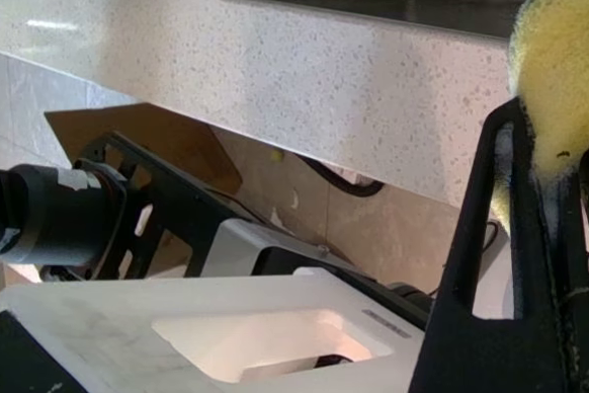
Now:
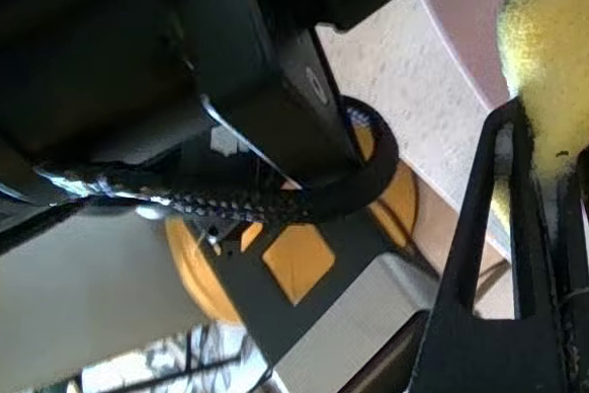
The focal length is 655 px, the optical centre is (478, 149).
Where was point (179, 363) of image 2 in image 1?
out of view
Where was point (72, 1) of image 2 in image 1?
out of view
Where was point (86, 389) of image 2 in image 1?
out of view
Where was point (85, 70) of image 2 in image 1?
out of view
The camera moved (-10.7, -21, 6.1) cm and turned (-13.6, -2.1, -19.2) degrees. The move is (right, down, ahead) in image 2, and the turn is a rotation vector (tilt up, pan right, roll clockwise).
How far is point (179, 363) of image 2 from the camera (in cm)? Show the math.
Same point in image 1: out of view, so can't triangulate
Depth by eye ≈ 193.0 cm
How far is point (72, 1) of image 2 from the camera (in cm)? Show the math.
Same point in image 1: out of view, so can't triangulate
Depth by eye ≈ 14.0 cm
